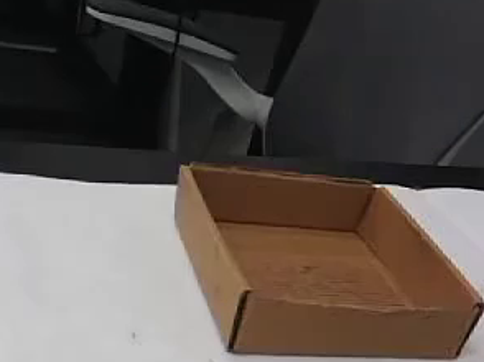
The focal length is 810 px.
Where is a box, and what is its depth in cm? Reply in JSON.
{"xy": [315, 267], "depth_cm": 54.2}
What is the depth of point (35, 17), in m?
2.845
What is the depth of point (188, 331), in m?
0.446
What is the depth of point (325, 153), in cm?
123.7
